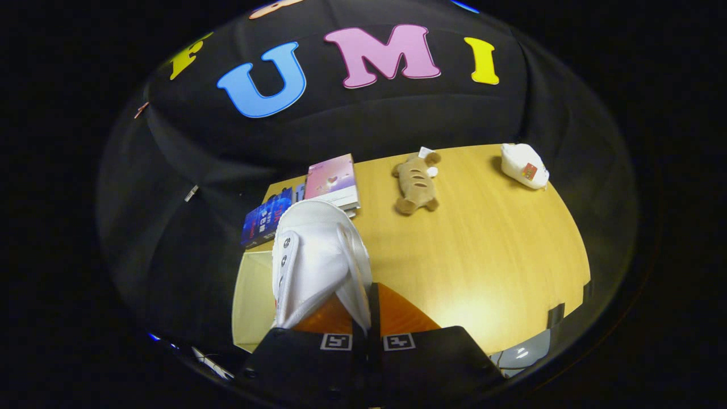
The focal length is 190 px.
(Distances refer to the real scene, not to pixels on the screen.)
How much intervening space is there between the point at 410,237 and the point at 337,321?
40.4 cm

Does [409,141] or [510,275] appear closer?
[510,275]

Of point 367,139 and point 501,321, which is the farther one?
point 367,139

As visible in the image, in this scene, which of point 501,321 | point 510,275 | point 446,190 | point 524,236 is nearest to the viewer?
point 501,321

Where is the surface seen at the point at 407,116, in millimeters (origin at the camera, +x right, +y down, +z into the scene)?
(147, -414, 607)

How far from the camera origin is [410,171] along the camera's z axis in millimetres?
530

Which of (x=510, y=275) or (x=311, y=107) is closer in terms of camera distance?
(x=510, y=275)

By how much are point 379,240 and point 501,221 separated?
0.350 m

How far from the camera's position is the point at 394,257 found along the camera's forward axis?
17.58 inches

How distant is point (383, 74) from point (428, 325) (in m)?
0.700

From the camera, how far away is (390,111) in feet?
1.928

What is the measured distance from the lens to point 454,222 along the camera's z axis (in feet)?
1.520

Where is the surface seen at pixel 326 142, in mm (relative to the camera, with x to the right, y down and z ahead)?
(-166, -317, 681)

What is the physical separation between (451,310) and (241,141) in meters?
0.970

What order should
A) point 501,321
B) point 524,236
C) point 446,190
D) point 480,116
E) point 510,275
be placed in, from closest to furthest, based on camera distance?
point 501,321, point 510,275, point 524,236, point 446,190, point 480,116

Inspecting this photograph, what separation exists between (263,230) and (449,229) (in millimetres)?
557

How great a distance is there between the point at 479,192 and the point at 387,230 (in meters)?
0.316

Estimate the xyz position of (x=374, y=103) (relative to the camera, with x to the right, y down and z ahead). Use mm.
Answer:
(21, -441, 554)

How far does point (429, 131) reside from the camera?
67.0 cm

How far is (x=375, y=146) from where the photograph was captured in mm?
724

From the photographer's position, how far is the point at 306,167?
78.6 cm

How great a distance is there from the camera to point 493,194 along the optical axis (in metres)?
0.482

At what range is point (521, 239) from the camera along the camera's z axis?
37.2cm
